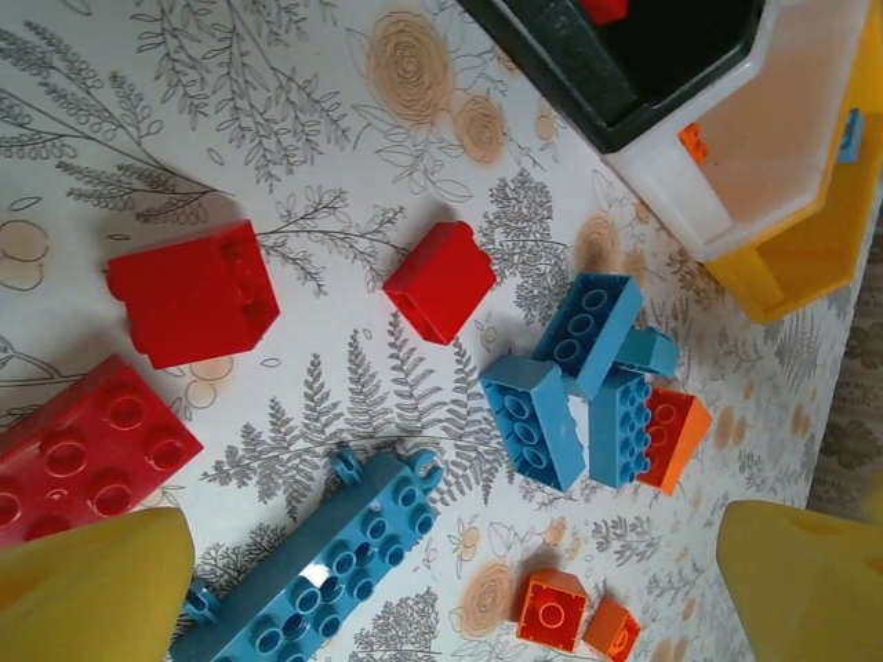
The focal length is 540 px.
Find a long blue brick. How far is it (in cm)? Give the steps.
Position in the image: (584, 338)
Endpoints: (559, 311), (619, 345)
Apparent size = sqrt((619 - 559)^2 + (345 - 311)^2) = 69 px
Physical size ≈ 3.6 cm
Distance = focal length * physical size / apparent size = 540 * 3.6 / 69 = 28.2 cm
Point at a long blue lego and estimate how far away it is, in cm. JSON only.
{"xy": [522, 386], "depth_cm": 23.1}
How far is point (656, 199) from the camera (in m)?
0.275
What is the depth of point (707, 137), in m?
0.344
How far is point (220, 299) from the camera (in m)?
0.140
